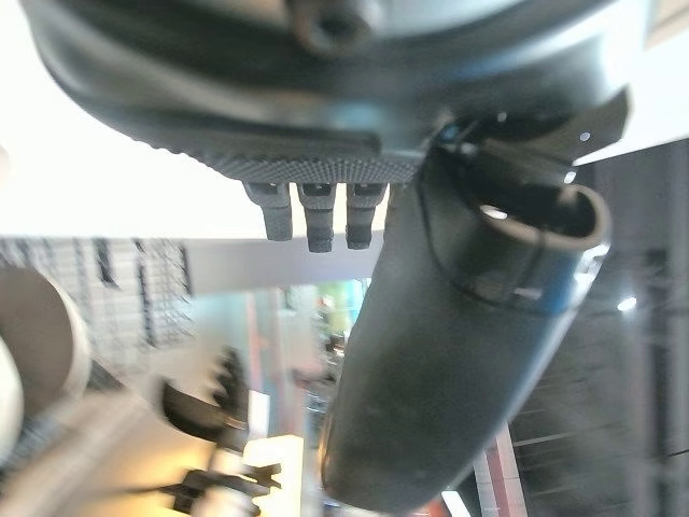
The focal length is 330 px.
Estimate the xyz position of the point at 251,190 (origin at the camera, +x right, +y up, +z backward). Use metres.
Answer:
(-0.034, 0.026, -0.102)

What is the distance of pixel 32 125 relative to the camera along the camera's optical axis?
19.2cm

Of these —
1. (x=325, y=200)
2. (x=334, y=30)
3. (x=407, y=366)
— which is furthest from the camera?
(x=325, y=200)

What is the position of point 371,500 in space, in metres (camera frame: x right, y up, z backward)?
(0.003, -0.061, -0.088)

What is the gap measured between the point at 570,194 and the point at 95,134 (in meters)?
0.293

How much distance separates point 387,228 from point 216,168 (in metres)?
0.039

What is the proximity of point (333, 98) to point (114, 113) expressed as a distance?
0.110 ft

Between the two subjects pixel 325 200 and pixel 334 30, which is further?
pixel 325 200

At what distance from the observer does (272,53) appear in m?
0.042

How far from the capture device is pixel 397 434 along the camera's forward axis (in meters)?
0.072

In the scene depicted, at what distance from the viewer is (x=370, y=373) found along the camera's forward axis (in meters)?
0.067

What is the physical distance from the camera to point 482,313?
0.173 feet

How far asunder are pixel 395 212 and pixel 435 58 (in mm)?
23

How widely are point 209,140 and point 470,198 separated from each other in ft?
0.141

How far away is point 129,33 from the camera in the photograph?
0.133ft

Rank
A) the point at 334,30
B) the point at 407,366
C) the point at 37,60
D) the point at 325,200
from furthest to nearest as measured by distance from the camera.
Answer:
the point at 37,60
the point at 325,200
the point at 407,366
the point at 334,30

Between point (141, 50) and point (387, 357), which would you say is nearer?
point (141, 50)

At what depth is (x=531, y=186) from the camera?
0.166ft

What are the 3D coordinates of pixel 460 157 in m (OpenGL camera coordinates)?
(0.015, 0.018, -0.050)

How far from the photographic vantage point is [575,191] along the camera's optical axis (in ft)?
0.171

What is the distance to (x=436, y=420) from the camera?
0.217 ft

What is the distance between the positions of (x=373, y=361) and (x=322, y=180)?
43mm
